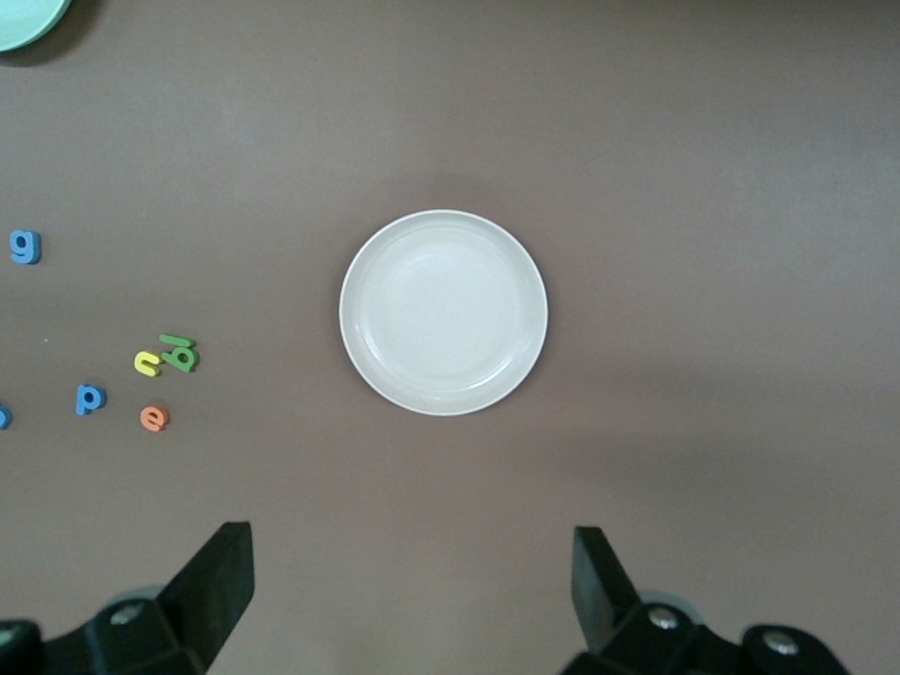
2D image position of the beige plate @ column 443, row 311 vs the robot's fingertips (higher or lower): higher
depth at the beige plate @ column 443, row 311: 54 centimetres
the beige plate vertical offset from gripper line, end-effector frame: up: 4 centimetres
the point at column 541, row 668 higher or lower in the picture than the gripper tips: lower
